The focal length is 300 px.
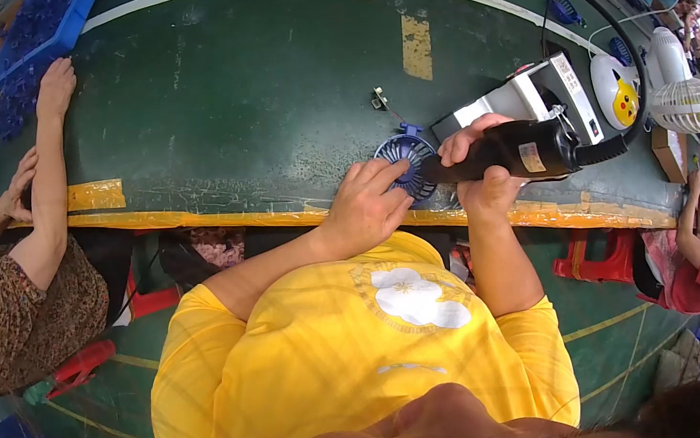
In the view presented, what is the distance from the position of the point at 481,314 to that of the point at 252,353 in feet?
0.717

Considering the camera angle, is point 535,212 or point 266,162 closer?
point 266,162

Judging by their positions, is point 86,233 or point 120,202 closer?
point 120,202

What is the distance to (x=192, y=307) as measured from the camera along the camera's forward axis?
315 millimetres

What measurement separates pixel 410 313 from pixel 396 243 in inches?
7.75

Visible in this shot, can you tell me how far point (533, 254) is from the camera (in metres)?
1.200

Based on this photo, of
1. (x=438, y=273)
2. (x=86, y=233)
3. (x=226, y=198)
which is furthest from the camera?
(x=86, y=233)

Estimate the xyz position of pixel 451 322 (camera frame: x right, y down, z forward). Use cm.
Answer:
(9.8, 9.7, 25.9)

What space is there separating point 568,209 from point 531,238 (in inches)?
34.92

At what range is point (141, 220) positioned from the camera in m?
0.350

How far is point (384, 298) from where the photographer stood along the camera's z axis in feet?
0.903

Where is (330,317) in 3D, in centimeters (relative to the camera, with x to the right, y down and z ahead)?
(-1.7, 8.9, 25.6)

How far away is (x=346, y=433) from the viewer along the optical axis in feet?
0.266

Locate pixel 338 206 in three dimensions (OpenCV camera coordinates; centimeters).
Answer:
(-1.4, -1.5, 35.0)

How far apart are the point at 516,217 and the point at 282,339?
1.255 feet

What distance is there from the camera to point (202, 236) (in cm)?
83.1

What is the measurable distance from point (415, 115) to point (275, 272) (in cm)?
28.2

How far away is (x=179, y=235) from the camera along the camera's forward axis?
2.616 feet

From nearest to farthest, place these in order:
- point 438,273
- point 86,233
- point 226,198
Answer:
1. point 438,273
2. point 226,198
3. point 86,233

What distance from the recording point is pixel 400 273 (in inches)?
12.12

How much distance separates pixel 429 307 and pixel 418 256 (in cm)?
18.3

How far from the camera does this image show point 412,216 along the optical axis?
396 mm

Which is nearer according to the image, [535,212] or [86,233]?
[535,212]
